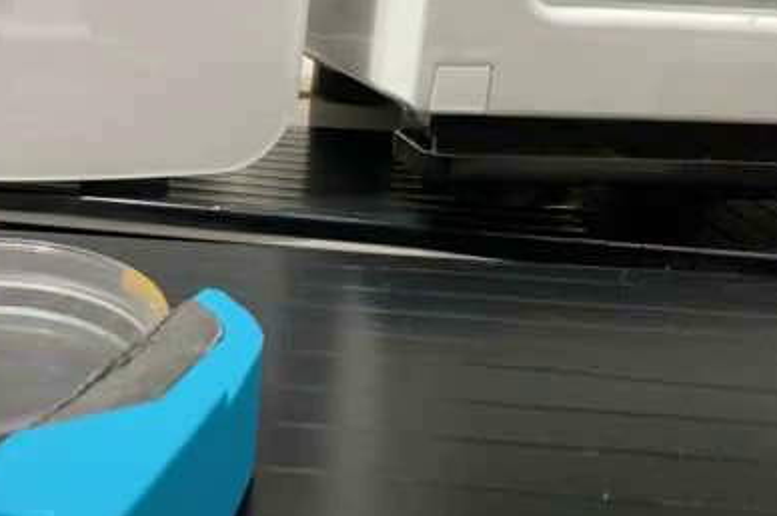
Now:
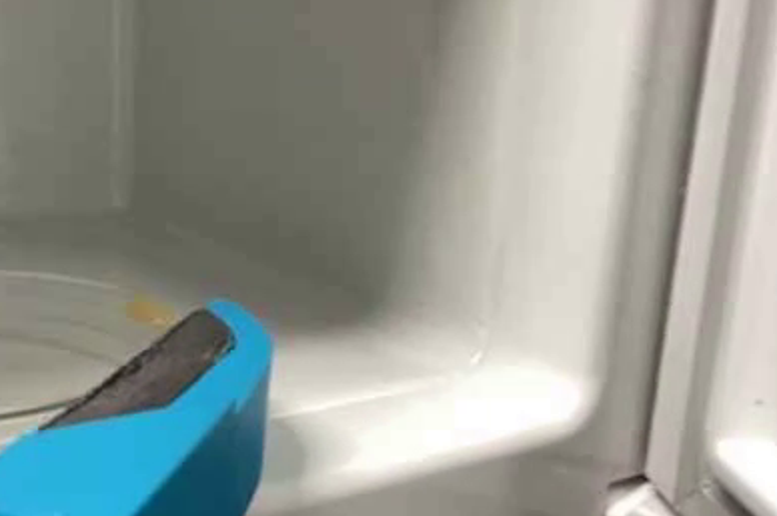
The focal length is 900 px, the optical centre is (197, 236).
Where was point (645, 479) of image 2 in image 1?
out of view
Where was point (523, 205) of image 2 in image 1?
out of view
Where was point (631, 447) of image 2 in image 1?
out of view
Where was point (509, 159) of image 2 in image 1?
out of view
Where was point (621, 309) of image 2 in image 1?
out of view
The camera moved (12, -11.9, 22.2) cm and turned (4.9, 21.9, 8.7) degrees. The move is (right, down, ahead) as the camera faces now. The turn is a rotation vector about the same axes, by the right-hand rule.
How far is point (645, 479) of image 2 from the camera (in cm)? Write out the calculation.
Match in image 1: out of view, so can't triangulate
Estimated depth ≈ 20.1 cm
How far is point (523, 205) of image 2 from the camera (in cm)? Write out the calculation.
Match in image 1: out of view, so can't triangulate
Estimated depth ≈ 21.2 cm
